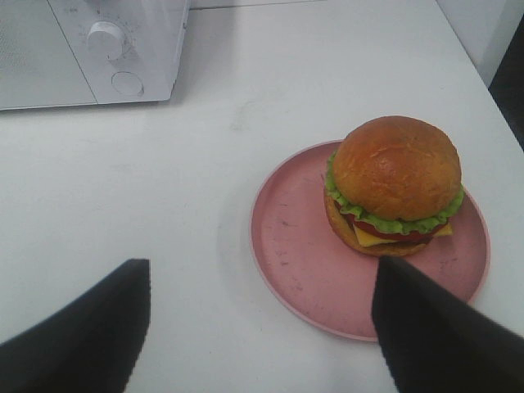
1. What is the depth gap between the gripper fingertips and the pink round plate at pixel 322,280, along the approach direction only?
0.200 metres
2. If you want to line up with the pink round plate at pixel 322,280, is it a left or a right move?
right
